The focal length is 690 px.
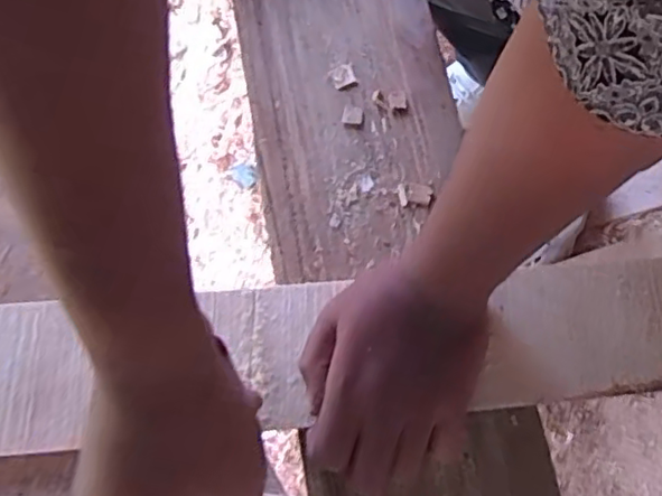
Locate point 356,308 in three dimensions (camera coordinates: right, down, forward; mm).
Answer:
(21, 35, 438)

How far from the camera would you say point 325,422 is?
434 mm

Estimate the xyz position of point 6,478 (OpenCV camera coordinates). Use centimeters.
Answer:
(-19.0, 13.7, 50.9)

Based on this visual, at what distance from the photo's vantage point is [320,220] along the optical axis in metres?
0.52

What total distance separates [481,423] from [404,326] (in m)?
0.10

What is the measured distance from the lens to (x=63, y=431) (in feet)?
1.60

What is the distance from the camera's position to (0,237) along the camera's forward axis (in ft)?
1.78

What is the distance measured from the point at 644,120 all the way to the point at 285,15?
391 mm

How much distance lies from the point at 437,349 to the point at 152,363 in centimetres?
18.4

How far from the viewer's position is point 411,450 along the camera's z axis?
43.7cm

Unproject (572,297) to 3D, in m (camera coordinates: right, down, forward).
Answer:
(0.168, 0.034, 0.458)

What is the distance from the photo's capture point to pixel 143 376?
301 millimetres

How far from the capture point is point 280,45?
1.806 feet

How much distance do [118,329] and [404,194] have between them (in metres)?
0.27

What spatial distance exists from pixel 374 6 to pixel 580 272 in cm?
27.2

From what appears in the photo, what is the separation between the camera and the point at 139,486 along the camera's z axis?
31.9 centimetres

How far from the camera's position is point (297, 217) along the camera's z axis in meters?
0.52
